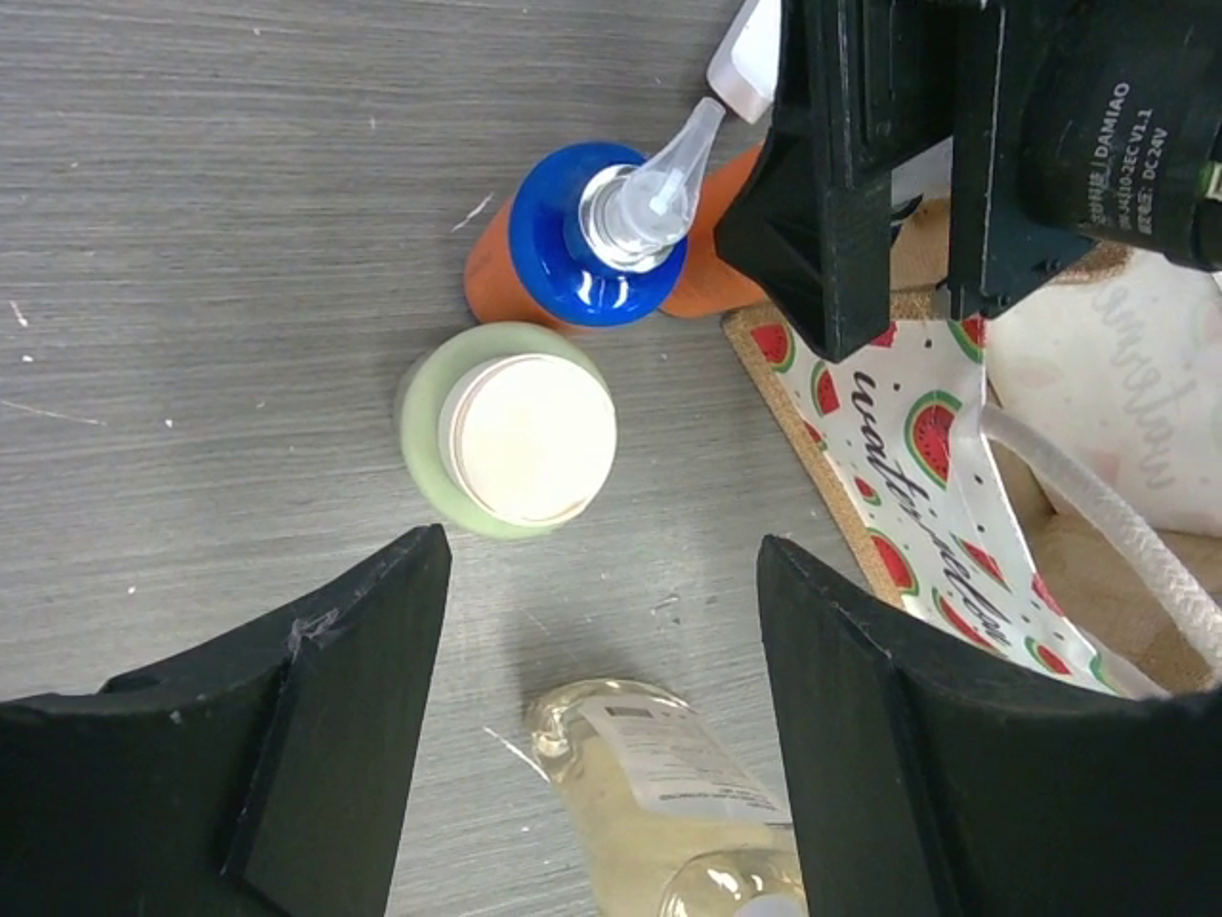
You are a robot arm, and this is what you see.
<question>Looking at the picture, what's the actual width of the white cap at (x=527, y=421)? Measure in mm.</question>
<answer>~48 mm</answer>
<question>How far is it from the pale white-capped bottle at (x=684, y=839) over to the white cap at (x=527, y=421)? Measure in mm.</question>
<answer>~155 mm</answer>
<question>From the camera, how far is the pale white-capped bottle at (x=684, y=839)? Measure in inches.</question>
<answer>~9.9 in</answer>
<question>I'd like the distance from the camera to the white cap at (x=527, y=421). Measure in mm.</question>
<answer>~200 mm</answer>
